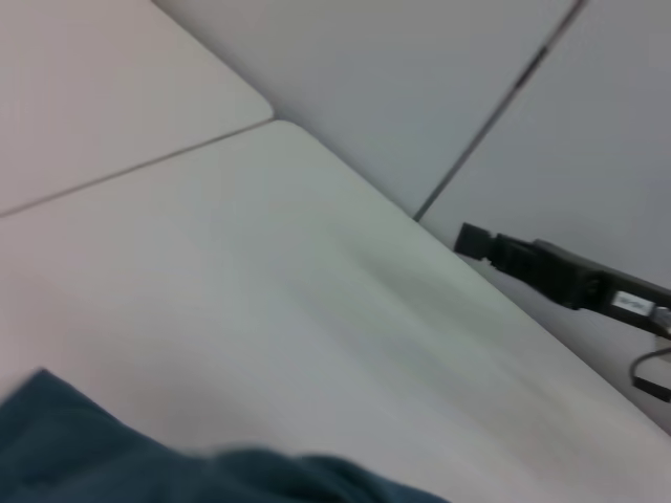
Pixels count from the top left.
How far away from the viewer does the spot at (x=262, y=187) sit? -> roughly 56.0cm
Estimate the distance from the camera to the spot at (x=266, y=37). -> roughly 65.8cm
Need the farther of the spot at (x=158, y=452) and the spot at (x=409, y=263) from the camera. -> the spot at (x=409, y=263)
